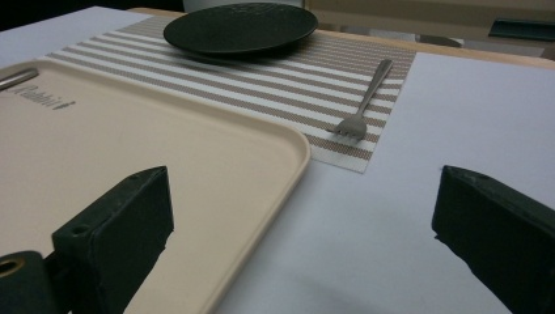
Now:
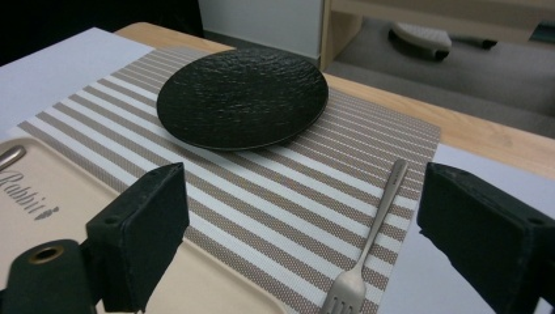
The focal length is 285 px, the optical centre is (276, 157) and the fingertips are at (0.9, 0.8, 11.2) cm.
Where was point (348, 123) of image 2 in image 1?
[336, 46]
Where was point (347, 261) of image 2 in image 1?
[347, 114]
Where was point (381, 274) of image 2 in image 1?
[378, 119]
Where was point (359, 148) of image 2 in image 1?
[348, 57]
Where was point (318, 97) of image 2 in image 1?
[308, 24]
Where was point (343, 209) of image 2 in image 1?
[338, 88]
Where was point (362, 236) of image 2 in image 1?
[358, 101]
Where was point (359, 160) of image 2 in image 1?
[349, 63]
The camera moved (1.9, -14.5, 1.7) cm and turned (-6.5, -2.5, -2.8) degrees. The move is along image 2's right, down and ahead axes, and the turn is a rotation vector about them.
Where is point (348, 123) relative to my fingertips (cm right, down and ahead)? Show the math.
Same point in image 1: (336, 46)
Lens distortion: small
With the camera's turn undone = (336, 46) rotated by (6.5, 2.5, 2.8) degrees = (359, 9)
Shift in y = 9 − 123 = -114 px
Pixels from centre = 9 − 157 = -148 px
Depth = (focal length × move down − pixels from centre × move ahead) / shift = (285 × (-14.5) − (-148) × 1.7) / (-114) = (-4132.5 − (-251.6)) / (-114) = -3880.9 / (-114) = 34.0 cm
Right of the camera = (x − centre x) × depth / focal length = (348 − 276) × 34.0 / 285 = 8.6 cm
Down from the camera = (y − centre y) × depth / focal length = (123 − 157) × 34.0 / 285 = -4.1 cm
From the fingertips = (right, down, depth) − fingertips = (8.6, -4.1, 34.0) − (0.9, 0.8, 11.2) = (7.7, -4.9, 22.8) cm
If I closed now, would that point be between the fingertips? no
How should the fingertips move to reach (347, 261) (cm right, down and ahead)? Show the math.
Same point in image 1: (347, 114)
Lens distortion: small
With the camera's turn undone = (347, 114) rotated by (6.5, 2.5, 2.8) degrees = (365, 83)
Shift in y = 83 − 261 = -178 px
Pixels from centre = 83 − 157 = -74 px
Depth = (focal length × move down − pixels from centre × move ahead) / shift = (285 × (-14.5) − (-74) × 1.7) / (-178) = (-4132.5 − (-125.8)) / (-178) = -4006.7 / (-178) = 22.5 cm
Right of the camera = (x − centre x) × depth / focal length = (347 − 276) × 22.5 / 285 = 5.6 cm
Down from the camera = (y − centre y) × depth / focal length = (261 − 157) × 22.5 / 285 = 8.2 cm
From the fingertips = (right, down, depth) − fingertips = (5.6, 8.2, 22.5) − (0.9, 0.8, 11.2) = (4.7, 7.4, 11.3) cm
If I closed now, would that point be between the fingertips? no
